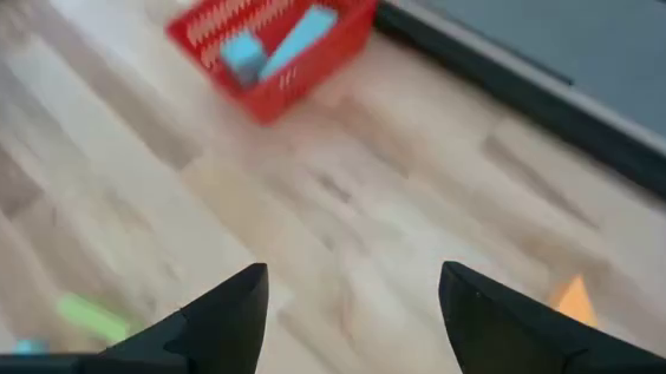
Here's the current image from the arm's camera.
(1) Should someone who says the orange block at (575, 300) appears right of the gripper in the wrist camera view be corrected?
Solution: no
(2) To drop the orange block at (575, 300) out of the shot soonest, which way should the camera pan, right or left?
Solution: left
